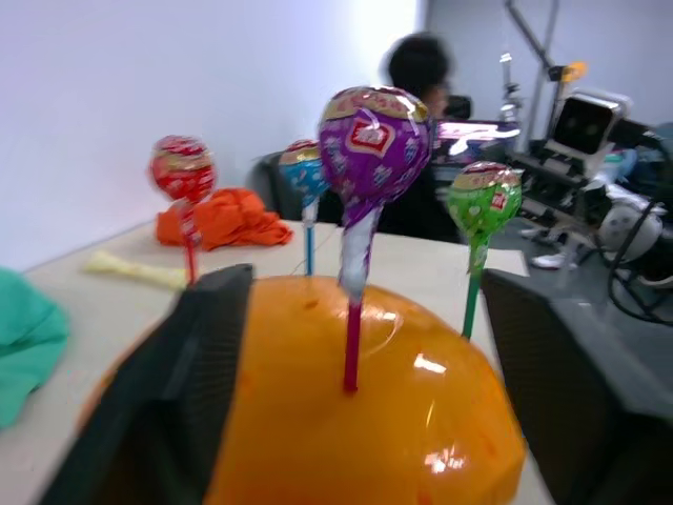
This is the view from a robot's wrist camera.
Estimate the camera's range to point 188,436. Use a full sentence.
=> The camera is separated from point 188,436 by 0.066 metres.
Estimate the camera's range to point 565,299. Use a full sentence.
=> The camera is separated from point 565,299 by 0.076 metres.
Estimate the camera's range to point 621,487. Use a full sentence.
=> The camera is separated from point 621,487 by 0.060 metres.
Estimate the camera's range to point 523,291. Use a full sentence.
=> The camera is separated from point 523,291 by 0.083 metres.
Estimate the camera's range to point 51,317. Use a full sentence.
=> The camera is separated from point 51,317 by 0.489 metres.
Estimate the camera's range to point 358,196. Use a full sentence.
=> The camera is separated from point 358,196 by 0.101 metres.
